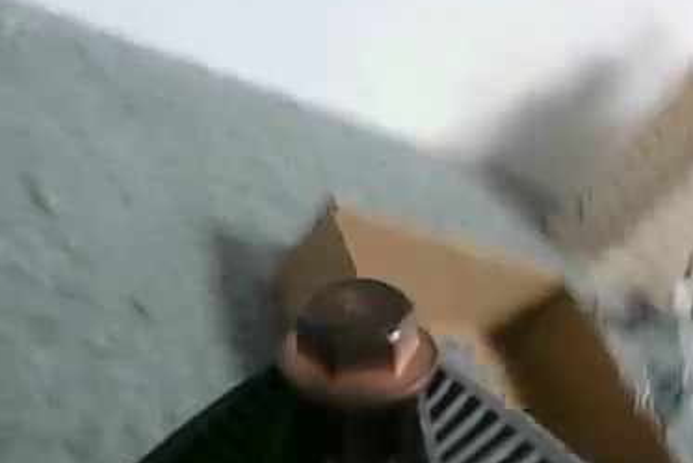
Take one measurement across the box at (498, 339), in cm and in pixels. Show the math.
Real size: about 18.6 cm
Edge pixels: (312, 226), (664, 441)
Size in pixels = sqrt((664 - 312)^2 + (441 - 226)^2) = 412 px
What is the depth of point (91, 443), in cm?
24.6
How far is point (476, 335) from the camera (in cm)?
43.8
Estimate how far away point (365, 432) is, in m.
0.12
